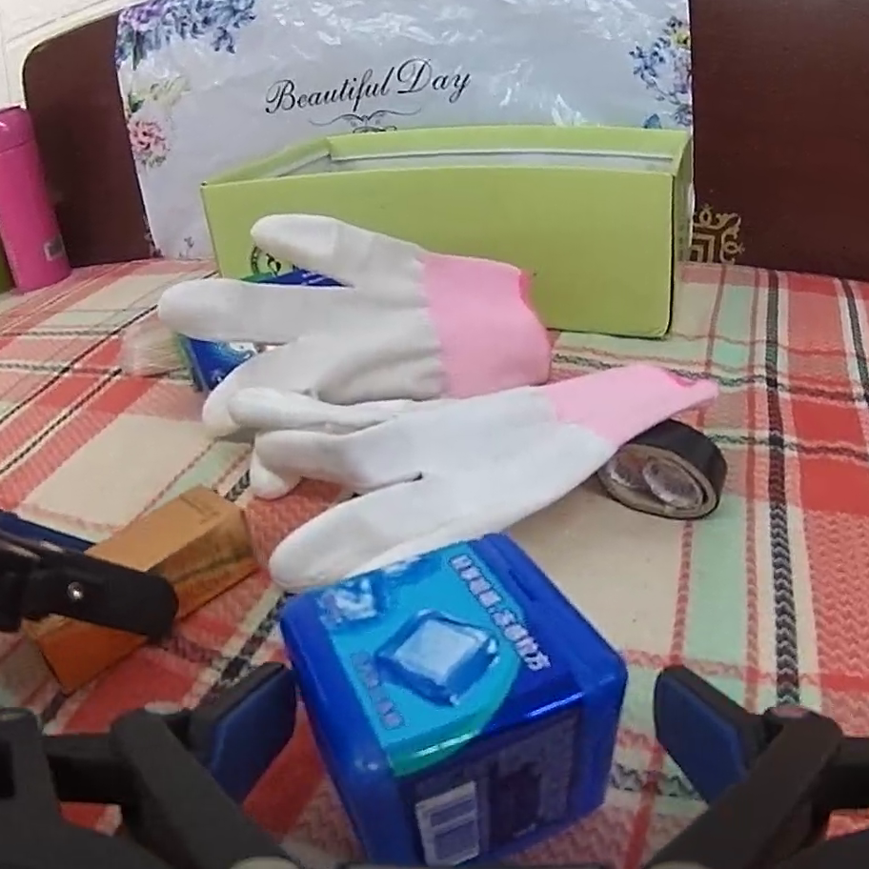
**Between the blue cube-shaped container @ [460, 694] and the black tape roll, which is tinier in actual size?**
the black tape roll

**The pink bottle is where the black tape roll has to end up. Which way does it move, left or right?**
left

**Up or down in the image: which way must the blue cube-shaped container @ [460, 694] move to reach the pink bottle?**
up

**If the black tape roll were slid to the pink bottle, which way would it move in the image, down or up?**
up

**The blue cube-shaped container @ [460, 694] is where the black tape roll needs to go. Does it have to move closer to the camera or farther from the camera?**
closer

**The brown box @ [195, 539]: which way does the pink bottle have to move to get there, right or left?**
right

